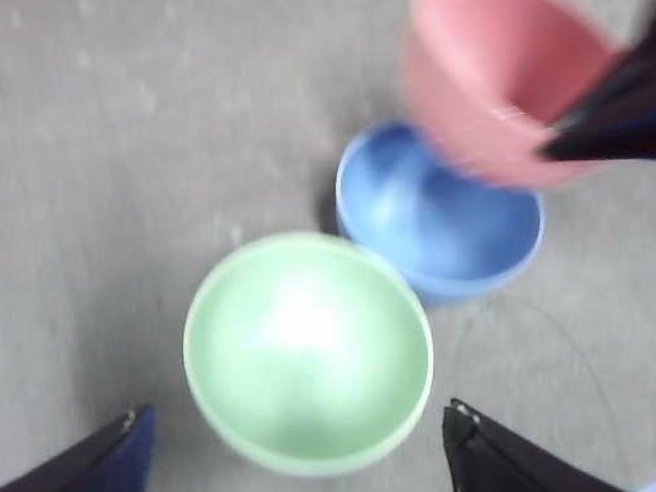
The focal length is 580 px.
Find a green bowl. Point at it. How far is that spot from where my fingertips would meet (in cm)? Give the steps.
Where the fingertips would meet: pixel (300, 420), depth ≈ 13.3 cm
Green bowl: pixel (309, 347), depth ≈ 41.1 cm
Ahead = object depth - fingertip depth = 41.1 - 13.3 = 27.8 cm
Right of the fingertips ≈ 0.6 cm
Down from the fingertips ≈ 0.5 cm
Distance = √(ahead² + right² + down²) = √(27.8² + 0.6² + 0.5²) = 27.8 cm
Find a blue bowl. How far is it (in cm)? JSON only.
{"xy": [458, 235], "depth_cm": 46.1}
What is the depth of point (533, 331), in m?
0.450
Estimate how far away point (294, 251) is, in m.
0.384
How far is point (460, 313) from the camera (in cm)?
45.1
